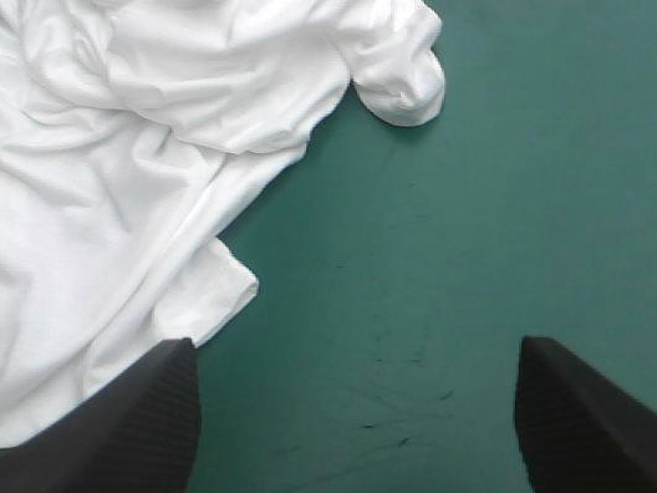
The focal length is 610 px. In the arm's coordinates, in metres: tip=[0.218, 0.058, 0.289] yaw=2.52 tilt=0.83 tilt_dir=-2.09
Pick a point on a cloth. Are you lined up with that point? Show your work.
Cloth: pixel (138, 87)
Going straight down, the gripper lands at: (389, 469)
Gap right in the image ≈ -0.147 m
Gap up in the image ≈ 0.210 m
Image right, in the arm's axes = (cos(yaw), sin(yaw)) = (cos(2.52), sin(2.52)) = (-0.813, 0.582)
Image up, in the arm's axes = (-sin(yaw), cos(yaw)) = (-0.582, -0.813)
Move = gap right * image right + gap up * image up = -0.147 * (-0.813, 0.582) + 0.210 * (-0.582, -0.813) = (-0.003, -0.256) m
Goal = tip + move = (0.218, 0.058) + (-0.003, -0.256) = (0.215, -0.198) m
Distance to move = sqrt((-0.003)^2 + (-0.256)^2) = 0.256 m
Lined up (within 0.02 m)? 0.256 >= 0.02, so no
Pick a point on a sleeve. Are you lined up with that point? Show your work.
Sleeve: pixel (381, 28)
Going straight down, the gripper lands at: (389, 469)
Gap right in the image ≈ -0.001 m
Gap up in the image ≈ 0.257 m
Image right, in the arm's axes = (cos(yaw), sin(yaw)) = (cos(2.52), sin(2.52)) = (-0.813, 0.582)
Image up, in the arm's axes = (-sin(yaw), cos(yaw)) = (-0.582, -0.813)
Move = gap right * image right + gap up * image up = -0.001 * (-0.813, 0.582) + 0.257 * (-0.582, -0.813) = (-0.149, -0.210) m
Goal = tip + move = (0.218, 0.058) + (-0.149, -0.210) = (0.069, -0.152) m
Distance to move = sqrt((-0.149)^2 + (-0.210)^2) = 0.257 m
Lined up (within 0.02 m)? 0.257 >= 0.02, so no
